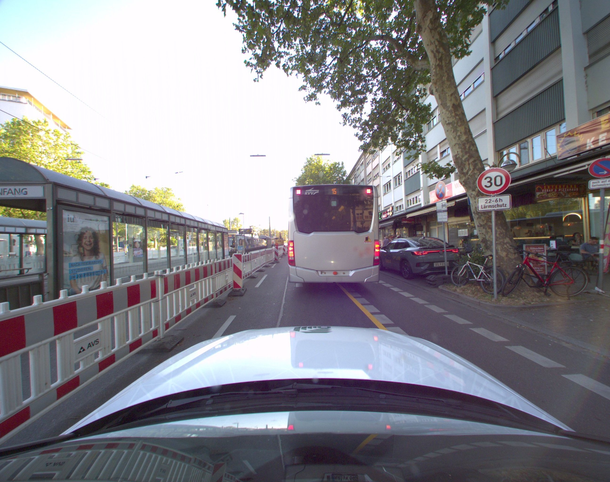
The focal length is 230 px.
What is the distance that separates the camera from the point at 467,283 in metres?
6.44

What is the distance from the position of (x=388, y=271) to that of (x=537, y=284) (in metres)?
6.08

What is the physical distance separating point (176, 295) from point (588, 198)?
13385mm

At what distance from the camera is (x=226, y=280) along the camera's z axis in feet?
21.8

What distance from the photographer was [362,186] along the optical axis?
6237 mm

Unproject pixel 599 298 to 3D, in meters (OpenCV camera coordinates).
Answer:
(6.03, 1.21, 4.74)

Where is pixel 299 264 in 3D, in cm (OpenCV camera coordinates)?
(-26, 68, 623)

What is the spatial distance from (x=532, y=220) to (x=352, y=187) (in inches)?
695

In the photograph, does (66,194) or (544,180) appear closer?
(66,194)

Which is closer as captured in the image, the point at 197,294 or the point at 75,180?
the point at 197,294

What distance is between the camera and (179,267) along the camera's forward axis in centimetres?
402

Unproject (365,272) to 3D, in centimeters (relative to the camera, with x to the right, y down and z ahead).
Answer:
(152, 87, 615)

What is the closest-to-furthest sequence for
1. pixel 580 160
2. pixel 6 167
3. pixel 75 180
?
pixel 6 167
pixel 75 180
pixel 580 160

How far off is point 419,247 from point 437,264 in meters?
0.81

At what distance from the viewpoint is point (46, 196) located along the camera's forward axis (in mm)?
4368

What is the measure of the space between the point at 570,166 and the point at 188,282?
35.4ft

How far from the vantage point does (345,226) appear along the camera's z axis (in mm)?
6194

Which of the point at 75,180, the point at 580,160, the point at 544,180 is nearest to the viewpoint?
the point at 75,180

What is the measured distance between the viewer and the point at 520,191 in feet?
34.4

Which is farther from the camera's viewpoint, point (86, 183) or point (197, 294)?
point (86, 183)

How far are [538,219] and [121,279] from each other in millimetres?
22610

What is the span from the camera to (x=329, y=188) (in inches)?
249

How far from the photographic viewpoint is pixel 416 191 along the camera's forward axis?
20.6 metres
